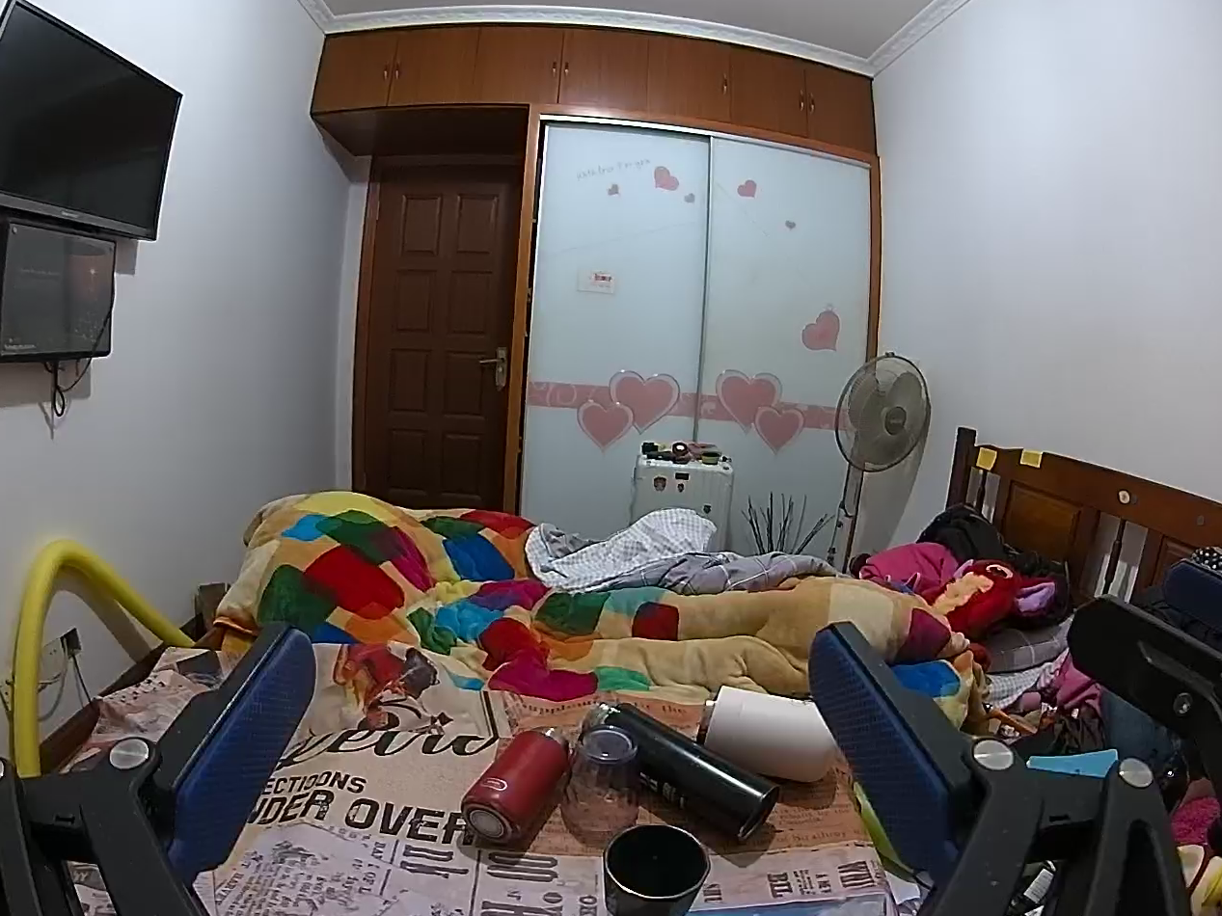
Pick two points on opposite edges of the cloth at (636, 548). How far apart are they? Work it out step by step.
True size ≈ 44.2 cm
Edge pixels: (529, 563), (713, 538)
Size in pixels = √((713 − 529)² + (563 − 538)²) = 186 px
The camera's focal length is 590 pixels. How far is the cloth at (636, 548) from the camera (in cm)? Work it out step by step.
Depth = focal length × true size ÷ size in pixels = 590 × 44.2 ÷ 186 = 140.2 cm
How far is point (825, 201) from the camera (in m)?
2.221
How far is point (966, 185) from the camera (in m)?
1.534
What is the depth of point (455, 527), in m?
1.341
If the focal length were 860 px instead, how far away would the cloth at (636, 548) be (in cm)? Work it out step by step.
Depth = focal length × true size ÷ size in pixels = 860 × 44.2 ÷ 186 = 204.4 cm
